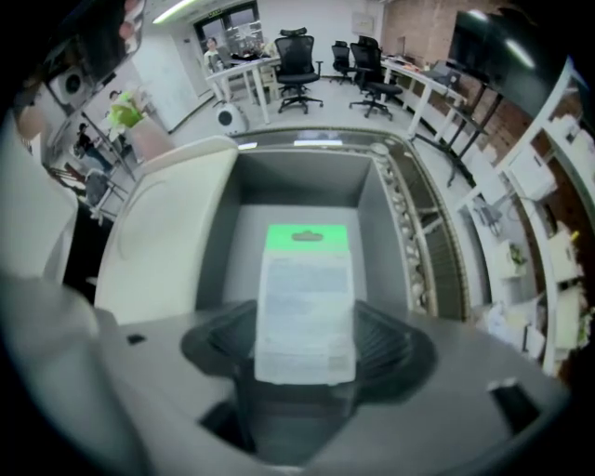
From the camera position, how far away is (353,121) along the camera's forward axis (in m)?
1.466

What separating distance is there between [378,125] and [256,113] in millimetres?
1820

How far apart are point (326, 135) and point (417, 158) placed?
17.2 cm

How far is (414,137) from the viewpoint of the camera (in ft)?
3.986

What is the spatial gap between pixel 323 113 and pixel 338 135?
2.035 m

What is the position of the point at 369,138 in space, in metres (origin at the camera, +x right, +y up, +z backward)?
(0.131, 0.181, -0.219)

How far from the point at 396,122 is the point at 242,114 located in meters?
2.141

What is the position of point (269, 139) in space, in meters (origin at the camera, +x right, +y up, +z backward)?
(-0.059, 0.178, -0.232)

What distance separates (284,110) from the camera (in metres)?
1.706

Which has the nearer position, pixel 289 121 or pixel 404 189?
pixel 404 189

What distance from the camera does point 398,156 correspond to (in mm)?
209

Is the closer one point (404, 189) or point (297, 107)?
point (404, 189)

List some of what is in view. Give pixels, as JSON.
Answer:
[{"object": "small package", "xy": [305, 303]}, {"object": "open grey container", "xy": [299, 178]}]

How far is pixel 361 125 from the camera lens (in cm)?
142.5

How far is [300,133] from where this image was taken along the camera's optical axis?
230 millimetres

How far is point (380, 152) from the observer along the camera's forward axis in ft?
0.674

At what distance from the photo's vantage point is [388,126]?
4.643 feet
